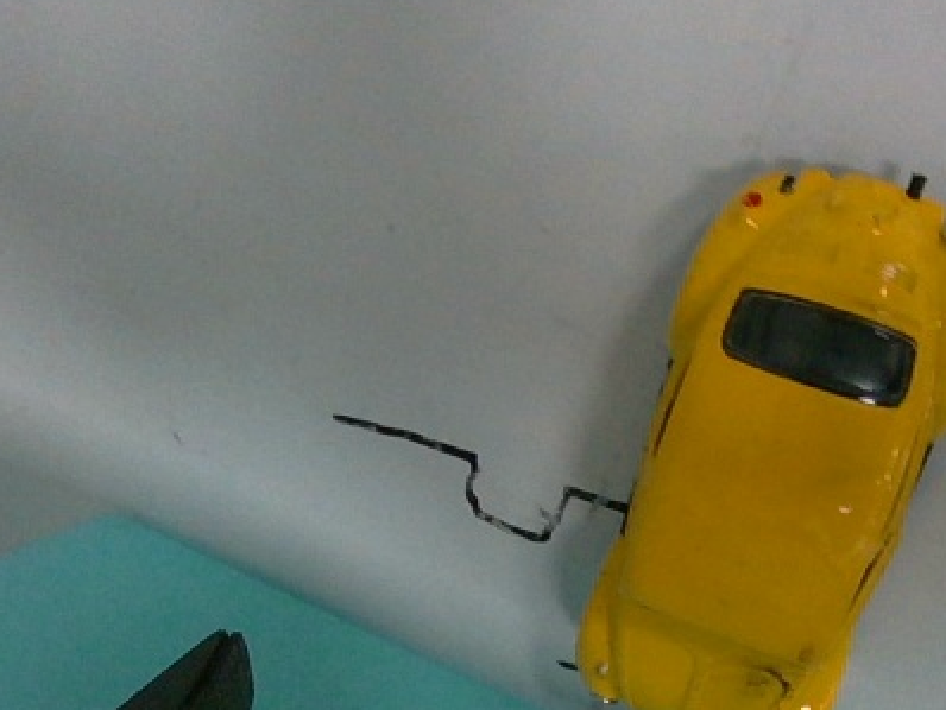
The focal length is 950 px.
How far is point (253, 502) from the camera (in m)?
0.214
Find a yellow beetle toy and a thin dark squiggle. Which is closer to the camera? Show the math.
Yellow beetle toy: at (795, 473), depth: about 13.3 cm
Thin dark squiggle: at (464, 478), depth: about 19.4 cm
Comparison: 13.3 < 19.4
Closer: yellow beetle toy
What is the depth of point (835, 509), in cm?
13.1
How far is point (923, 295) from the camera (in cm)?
13.2
